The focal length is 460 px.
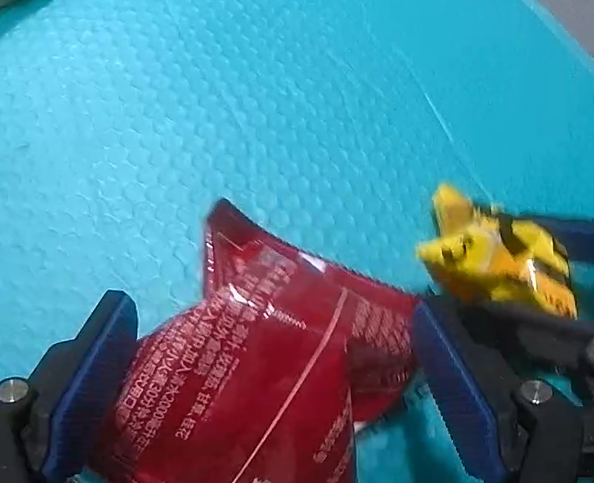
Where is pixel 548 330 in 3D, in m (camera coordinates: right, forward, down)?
(0.076, 0.121, 0.029)

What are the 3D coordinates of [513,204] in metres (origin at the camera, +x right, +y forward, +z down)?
(0.103, 0.198, -0.015)

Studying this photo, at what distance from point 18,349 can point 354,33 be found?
8.39 inches

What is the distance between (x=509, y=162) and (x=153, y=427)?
0.195 meters

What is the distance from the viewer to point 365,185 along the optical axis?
187 mm

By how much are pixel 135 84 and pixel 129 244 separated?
74 millimetres

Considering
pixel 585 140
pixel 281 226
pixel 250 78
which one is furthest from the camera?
pixel 585 140

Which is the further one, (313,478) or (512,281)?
(512,281)

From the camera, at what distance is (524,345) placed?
0.404 feet

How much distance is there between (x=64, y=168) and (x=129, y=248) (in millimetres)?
44

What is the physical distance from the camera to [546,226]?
0.158 meters

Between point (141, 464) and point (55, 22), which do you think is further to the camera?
point (55, 22)

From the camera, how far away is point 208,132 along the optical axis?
0.181 metres

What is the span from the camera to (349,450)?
0.109 metres

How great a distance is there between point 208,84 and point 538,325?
0.161 metres

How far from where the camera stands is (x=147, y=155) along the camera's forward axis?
0.561ft

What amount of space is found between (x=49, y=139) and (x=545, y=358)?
0.196 meters

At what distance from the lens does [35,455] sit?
0.064 metres

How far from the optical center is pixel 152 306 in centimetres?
15.1

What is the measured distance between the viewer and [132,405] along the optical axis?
9.9 cm

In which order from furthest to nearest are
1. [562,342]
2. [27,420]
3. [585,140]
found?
[585,140] → [562,342] → [27,420]

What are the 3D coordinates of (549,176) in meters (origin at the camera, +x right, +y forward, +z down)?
(0.132, 0.209, -0.029)

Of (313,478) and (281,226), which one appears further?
(281,226)
